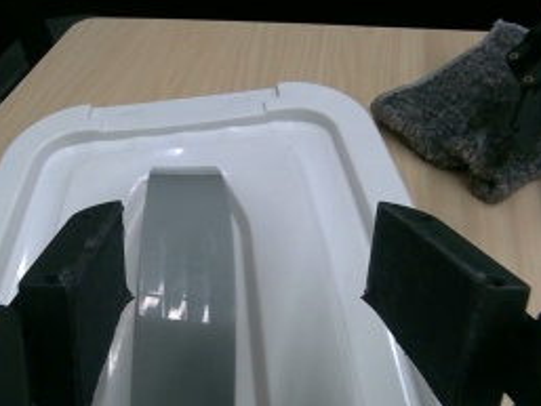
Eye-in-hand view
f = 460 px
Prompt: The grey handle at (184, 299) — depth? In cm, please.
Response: ~10.8 cm

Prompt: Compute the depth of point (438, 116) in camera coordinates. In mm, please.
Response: ~375 mm

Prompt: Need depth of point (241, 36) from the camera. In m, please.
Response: ~0.510 m

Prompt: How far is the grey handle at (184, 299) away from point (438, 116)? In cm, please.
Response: ~32.0 cm

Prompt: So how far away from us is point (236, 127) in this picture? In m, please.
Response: ~0.212 m

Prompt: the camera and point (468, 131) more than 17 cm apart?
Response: Yes

